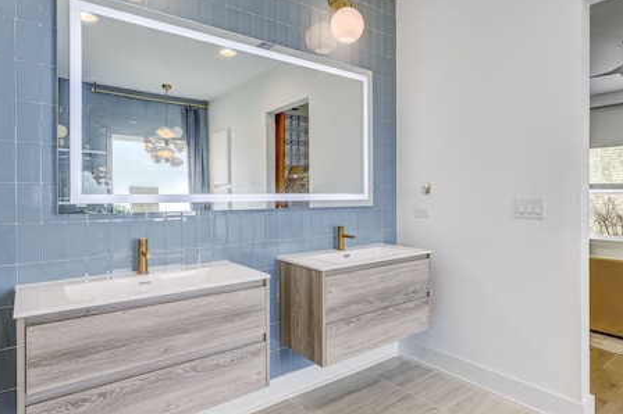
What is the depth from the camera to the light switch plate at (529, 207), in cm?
220.9
